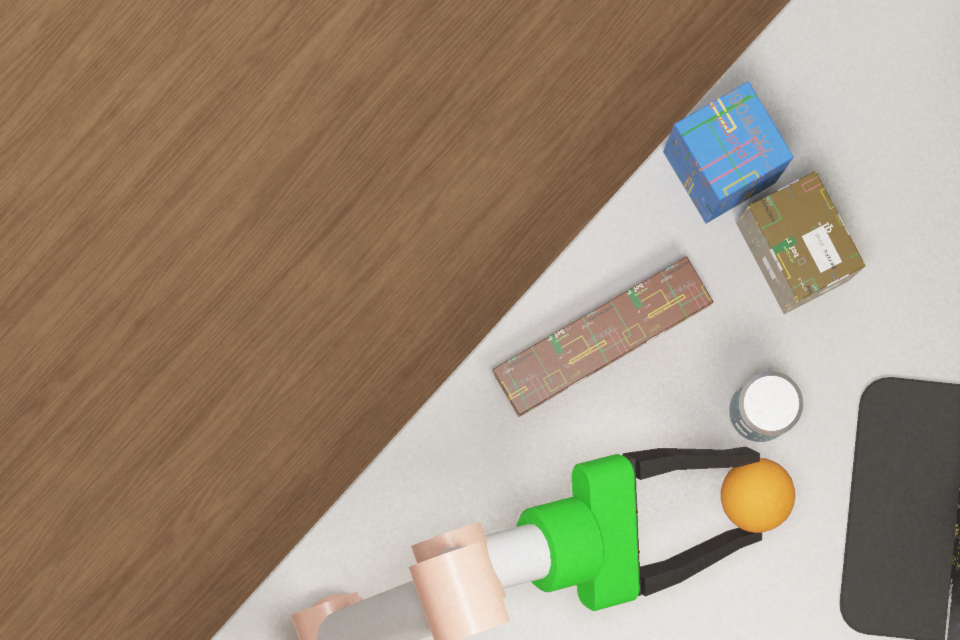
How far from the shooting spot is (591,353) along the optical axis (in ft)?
11.267

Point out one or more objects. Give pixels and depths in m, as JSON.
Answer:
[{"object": "box", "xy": [727, 152], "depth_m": 3.286}]

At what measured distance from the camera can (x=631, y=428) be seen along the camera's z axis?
136.65 inches

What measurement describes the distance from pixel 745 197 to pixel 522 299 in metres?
0.210

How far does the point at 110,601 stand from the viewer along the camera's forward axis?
4.184 metres

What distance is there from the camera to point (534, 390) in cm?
343.2

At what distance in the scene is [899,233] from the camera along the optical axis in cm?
348.3

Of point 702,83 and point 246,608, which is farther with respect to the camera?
point 702,83

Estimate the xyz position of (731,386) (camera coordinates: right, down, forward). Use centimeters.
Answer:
(21.5, 5.7, 347.4)

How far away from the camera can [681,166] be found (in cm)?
341.2

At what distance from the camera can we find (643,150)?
421.8cm

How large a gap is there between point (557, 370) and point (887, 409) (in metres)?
0.285

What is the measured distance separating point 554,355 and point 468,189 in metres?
0.802

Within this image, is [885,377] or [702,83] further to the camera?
[702,83]

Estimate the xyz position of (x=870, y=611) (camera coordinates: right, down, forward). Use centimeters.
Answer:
(33.1, 24.7, 345.0)

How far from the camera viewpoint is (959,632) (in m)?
3.260

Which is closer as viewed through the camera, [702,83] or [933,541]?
[933,541]

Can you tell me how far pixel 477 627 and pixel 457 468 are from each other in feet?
1.798
